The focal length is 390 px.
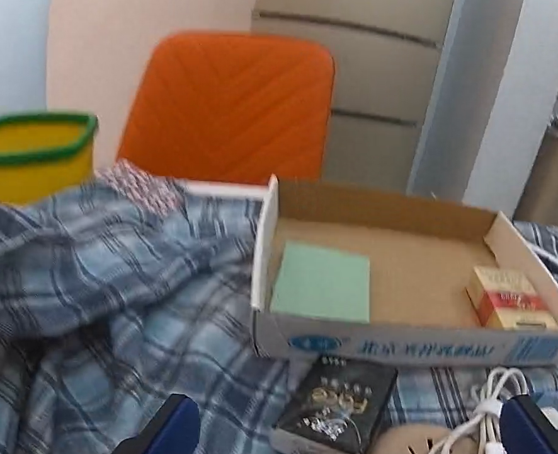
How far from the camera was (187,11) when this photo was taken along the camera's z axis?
1.320 metres

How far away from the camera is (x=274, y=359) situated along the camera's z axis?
23.1cm

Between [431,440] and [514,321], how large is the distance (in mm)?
127

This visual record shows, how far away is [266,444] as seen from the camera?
174 millimetres

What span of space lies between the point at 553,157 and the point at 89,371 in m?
1.507

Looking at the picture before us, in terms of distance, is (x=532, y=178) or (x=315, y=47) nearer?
(x=315, y=47)

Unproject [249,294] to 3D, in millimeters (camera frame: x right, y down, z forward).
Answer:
(-22, 48, 278)

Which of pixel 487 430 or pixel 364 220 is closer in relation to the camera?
pixel 487 430

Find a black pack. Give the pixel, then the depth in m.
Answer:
(335, 412), 0.168 m

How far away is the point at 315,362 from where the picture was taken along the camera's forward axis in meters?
0.206

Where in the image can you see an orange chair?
(231,103)

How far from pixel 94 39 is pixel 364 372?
167.0 centimetres

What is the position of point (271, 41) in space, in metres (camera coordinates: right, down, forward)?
(-0.023, -0.304, 0.584)

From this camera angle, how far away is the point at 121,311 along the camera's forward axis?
0.218 meters

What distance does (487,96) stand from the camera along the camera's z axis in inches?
43.86

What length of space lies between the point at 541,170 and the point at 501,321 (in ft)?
4.313

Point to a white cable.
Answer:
(477, 447)

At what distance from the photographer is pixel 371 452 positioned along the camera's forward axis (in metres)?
0.158

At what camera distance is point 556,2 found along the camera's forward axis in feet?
2.850

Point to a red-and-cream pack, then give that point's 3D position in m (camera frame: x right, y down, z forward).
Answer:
(508, 299), at (0.180, 0.053, 0.262)

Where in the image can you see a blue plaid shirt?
(36, 318)

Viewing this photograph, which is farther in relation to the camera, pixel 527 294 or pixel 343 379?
pixel 527 294

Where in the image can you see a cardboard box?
[530,352]
